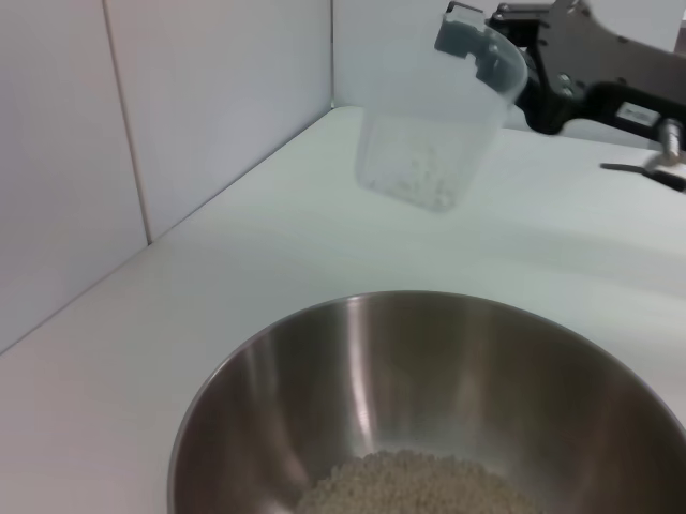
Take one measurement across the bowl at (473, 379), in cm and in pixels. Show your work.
Real span ≈ 21.7 cm
Edges: (192, 403), (661, 403)
Span in the image = 661 − 192 = 469 px
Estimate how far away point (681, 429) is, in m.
0.291
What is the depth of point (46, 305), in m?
0.493
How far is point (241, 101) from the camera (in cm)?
66.6
